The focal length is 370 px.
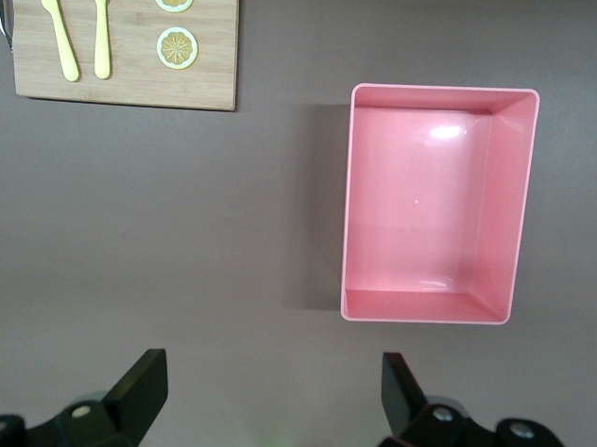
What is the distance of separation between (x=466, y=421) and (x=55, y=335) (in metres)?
0.724

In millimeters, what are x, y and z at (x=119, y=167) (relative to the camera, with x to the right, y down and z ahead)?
(-286, -90, 585)

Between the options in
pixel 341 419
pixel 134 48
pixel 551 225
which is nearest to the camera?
pixel 134 48

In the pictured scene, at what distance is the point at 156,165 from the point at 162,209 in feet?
0.234

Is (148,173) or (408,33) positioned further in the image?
(148,173)

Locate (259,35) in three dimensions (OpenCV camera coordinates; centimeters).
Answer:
(-5.9, -28.3, 54.9)

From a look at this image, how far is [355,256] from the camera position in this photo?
60.1cm

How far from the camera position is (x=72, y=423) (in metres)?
0.100

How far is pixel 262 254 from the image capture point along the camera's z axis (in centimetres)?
60.3

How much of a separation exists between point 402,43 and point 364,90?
13.9 centimetres

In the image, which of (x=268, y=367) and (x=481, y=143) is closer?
(x=481, y=143)

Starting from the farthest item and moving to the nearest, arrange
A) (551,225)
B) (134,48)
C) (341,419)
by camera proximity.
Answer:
(341,419) → (551,225) → (134,48)

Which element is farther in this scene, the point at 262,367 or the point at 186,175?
the point at 262,367

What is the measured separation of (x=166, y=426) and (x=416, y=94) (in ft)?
2.279

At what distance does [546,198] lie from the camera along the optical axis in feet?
1.889

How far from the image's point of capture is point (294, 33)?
547 millimetres

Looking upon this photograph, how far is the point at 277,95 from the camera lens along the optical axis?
0.562m

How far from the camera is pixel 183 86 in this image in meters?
0.551

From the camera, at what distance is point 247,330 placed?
0.625m

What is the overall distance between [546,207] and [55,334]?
852 millimetres

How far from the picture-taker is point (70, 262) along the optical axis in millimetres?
612

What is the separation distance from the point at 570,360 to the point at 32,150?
0.961 m

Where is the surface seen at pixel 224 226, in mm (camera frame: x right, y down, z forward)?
(-121, 5, 597)
